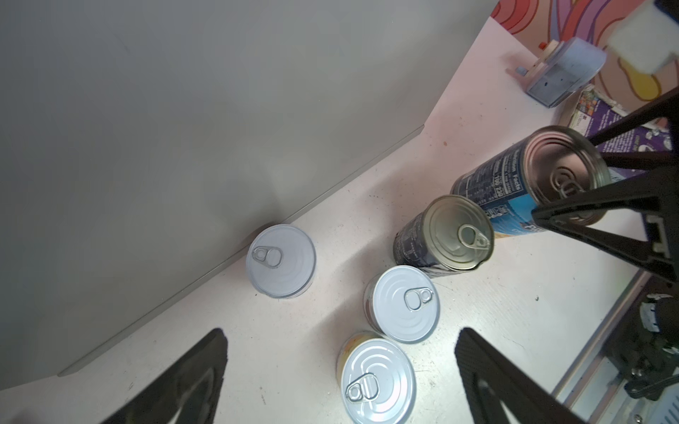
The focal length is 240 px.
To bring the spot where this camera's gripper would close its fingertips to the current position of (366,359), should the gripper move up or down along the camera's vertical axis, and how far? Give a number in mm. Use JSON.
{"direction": "down", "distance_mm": 90}

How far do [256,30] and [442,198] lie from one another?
0.699 ft

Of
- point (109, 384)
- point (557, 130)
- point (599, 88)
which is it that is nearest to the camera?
point (557, 130)

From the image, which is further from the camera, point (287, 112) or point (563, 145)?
point (563, 145)

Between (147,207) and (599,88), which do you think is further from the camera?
(599,88)

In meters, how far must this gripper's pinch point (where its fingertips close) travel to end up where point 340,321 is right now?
0.221

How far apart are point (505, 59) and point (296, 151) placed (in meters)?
0.522

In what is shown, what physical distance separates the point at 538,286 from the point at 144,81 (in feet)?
1.505

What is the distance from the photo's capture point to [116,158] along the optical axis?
0.353 ft

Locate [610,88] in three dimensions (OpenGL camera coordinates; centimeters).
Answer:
(53.3, 22.2, -46.9)

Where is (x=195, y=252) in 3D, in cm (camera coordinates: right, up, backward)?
(-13.9, -3.9, -22.5)

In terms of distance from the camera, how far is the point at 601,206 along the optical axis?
152 millimetres

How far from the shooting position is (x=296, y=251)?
0.861ft

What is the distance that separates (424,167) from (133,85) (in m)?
0.362

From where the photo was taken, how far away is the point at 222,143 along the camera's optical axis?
142 mm

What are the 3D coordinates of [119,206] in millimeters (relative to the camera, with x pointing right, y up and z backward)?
(-122, 1, -130)

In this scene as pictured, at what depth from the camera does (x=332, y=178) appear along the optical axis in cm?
30.9

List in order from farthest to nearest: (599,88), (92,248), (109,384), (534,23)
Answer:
(534,23)
(599,88)
(109,384)
(92,248)

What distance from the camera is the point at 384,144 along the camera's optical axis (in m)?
0.337

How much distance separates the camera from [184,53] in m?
0.092

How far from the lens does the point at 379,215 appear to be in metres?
0.349

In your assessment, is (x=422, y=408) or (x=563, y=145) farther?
(x=422, y=408)

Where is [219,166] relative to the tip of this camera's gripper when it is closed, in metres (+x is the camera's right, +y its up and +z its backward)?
(-0.079, 0.076, -0.062)

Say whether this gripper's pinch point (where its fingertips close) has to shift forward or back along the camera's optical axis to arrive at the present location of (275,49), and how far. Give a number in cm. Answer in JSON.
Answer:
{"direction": "forward", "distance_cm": 2.2}

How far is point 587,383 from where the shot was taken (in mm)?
302

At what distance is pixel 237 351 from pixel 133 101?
0.272 m
